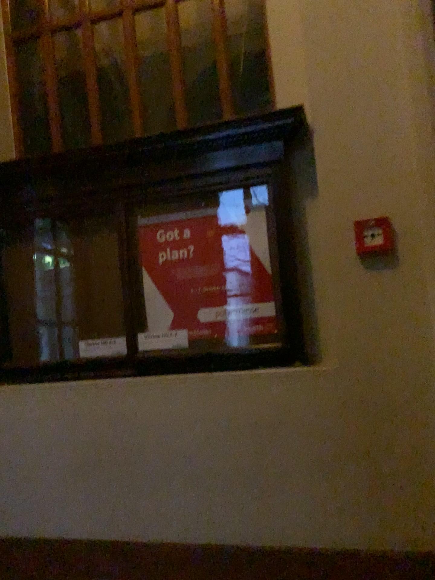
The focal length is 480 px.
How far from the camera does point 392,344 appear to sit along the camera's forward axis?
1.93 m

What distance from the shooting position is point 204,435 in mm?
2143

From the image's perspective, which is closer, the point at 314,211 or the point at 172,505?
the point at 314,211

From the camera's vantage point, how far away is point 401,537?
194 centimetres

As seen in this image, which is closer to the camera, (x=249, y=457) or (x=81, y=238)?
(x=249, y=457)

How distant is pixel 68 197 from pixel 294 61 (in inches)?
48.7

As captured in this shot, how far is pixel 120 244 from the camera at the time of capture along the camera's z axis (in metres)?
2.29

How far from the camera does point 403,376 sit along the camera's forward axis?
1.92 meters

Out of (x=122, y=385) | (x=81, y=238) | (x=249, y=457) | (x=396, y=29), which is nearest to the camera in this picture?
(x=396, y=29)

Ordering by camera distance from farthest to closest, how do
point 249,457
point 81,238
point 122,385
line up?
point 81,238
point 122,385
point 249,457

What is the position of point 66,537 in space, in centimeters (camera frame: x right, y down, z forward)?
(-73, 122, 232)

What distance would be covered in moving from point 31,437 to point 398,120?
7.22ft

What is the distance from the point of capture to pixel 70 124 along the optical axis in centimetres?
273

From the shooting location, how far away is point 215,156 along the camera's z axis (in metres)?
2.15

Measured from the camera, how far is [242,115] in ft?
7.54

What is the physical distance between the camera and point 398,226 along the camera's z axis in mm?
1920

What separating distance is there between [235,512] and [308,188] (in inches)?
57.9

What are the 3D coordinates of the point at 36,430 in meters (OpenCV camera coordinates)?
(-0.89, 0.72, 2.37)

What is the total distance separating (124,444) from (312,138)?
63.5 inches

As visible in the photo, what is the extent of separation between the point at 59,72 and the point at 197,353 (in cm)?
181

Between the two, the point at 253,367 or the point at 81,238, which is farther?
the point at 81,238

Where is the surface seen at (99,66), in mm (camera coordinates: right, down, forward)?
(-656, -1225, 2697)

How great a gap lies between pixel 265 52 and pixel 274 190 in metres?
0.74
